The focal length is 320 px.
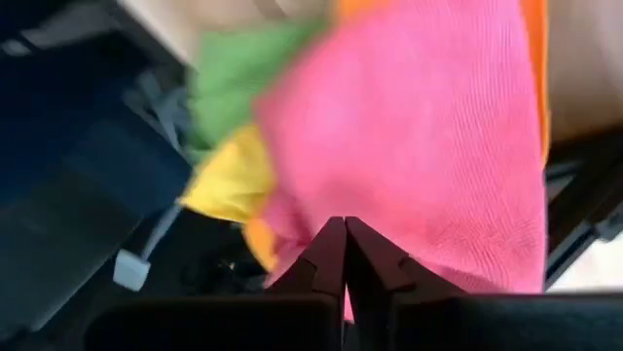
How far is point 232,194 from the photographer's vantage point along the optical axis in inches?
9.86

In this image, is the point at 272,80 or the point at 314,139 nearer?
the point at 314,139

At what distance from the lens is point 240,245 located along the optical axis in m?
0.45

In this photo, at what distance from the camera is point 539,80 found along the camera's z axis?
0.490ft

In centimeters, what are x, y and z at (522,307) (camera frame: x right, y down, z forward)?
(2.3, 1.4, 3.5)

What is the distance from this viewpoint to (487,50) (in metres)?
0.14

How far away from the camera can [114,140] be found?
3.503 ft

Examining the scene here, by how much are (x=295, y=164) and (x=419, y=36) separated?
8.3 centimetres

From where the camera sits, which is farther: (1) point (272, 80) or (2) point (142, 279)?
(2) point (142, 279)

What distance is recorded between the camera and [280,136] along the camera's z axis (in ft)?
0.53

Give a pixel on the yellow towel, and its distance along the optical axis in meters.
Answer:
(223, 190), 0.250 meters

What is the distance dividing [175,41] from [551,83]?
0.26m

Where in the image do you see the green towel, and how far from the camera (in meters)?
(234,72), 0.221 meters

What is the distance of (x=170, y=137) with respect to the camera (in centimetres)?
108.1

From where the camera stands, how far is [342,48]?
0.484ft

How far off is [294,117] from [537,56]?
0.393 feet

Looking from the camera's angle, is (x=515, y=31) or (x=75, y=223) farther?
(x=75, y=223)

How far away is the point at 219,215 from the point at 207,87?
107 mm

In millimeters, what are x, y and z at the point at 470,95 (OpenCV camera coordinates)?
(70, -38, 145)
